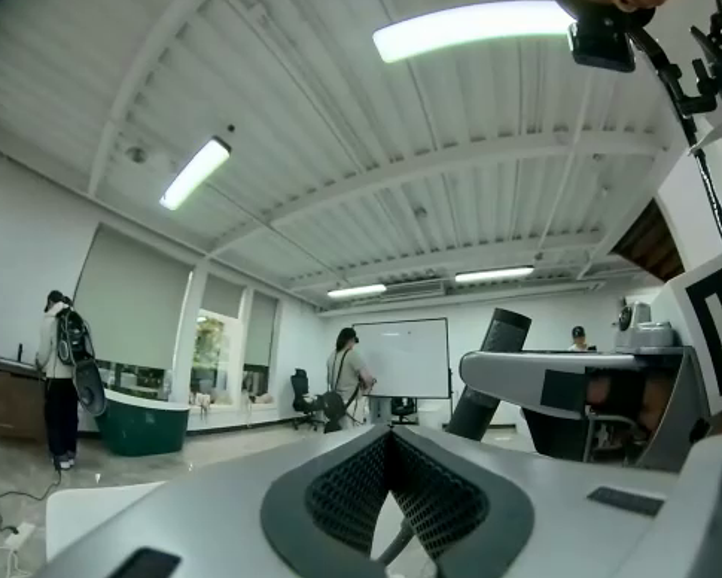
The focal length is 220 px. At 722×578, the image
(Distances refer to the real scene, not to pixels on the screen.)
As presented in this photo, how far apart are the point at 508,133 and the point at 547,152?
348 mm

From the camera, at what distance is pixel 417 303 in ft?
14.064

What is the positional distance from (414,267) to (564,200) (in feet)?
7.213

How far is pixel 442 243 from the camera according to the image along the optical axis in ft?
10.101

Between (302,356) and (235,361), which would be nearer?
(235,361)

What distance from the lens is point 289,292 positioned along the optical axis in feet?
15.639

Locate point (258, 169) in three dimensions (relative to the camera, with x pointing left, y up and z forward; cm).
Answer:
(100.3, 116.9, 203.1)

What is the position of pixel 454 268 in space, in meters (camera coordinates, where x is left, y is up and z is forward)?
(-1.641, 0.381, 3.768)

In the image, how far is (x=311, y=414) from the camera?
13.503ft

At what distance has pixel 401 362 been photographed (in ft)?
7.956

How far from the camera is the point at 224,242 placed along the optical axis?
3022mm

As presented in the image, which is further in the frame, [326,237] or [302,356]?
[302,356]

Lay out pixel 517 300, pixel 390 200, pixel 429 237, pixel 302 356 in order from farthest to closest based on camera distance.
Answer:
pixel 302 356 > pixel 517 300 > pixel 429 237 > pixel 390 200

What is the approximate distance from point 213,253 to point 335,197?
221.9 cm

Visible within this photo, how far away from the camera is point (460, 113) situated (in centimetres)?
140.1

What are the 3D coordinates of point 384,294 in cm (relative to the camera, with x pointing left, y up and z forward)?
(-47.9, -10.1, 453.7)

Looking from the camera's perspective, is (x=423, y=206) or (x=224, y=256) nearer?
(x=423, y=206)

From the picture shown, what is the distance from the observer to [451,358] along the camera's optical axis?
4000 mm

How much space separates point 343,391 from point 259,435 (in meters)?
2.272

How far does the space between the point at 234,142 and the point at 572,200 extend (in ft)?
11.397

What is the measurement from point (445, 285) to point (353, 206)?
8.947 feet

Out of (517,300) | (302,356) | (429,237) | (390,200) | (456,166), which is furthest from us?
(302,356)

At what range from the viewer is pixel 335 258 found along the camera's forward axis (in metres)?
3.676
